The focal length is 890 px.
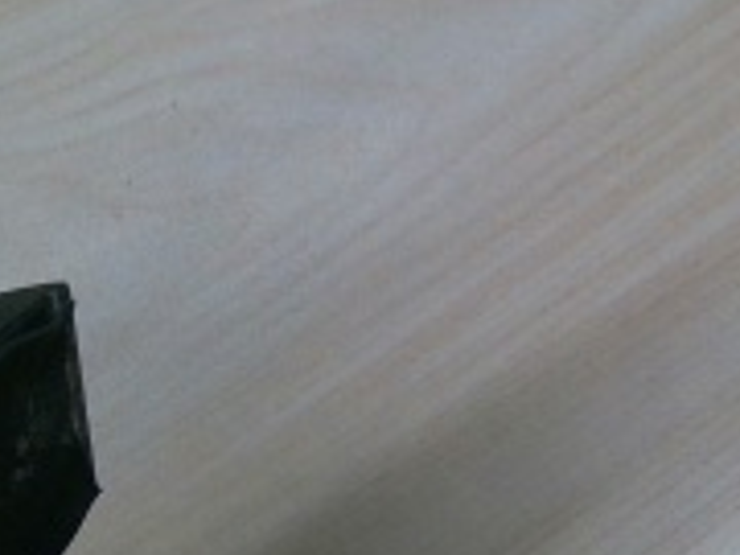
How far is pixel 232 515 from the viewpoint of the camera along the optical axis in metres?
0.137

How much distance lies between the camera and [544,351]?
0.489 feet

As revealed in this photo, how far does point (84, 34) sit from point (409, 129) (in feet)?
0.191

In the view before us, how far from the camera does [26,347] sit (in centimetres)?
8.2

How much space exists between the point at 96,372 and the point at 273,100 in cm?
5.5

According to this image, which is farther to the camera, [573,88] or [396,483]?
[573,88]

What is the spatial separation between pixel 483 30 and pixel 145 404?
0.090 metres

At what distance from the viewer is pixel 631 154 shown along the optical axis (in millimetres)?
162

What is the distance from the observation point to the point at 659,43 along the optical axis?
0.557 ft

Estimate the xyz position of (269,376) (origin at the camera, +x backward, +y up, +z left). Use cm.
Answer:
(-14.4, -1.6, 1.6)

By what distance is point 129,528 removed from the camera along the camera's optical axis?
13.6 cm

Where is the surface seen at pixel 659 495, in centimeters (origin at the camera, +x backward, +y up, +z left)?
(-14.3, -3.6, -4.8)

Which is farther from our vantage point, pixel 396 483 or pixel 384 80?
pixel 384 80

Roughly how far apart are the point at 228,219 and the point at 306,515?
5.0 centimetres

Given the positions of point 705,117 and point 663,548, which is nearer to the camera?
point 663,548

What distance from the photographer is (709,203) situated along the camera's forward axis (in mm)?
160

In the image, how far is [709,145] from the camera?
16.4cm

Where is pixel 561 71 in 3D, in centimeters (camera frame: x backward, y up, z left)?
(-16.6, 3.9, -3.6)

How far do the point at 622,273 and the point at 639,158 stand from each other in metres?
0.023

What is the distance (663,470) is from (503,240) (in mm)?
48

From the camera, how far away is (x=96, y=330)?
14.5 centimetres
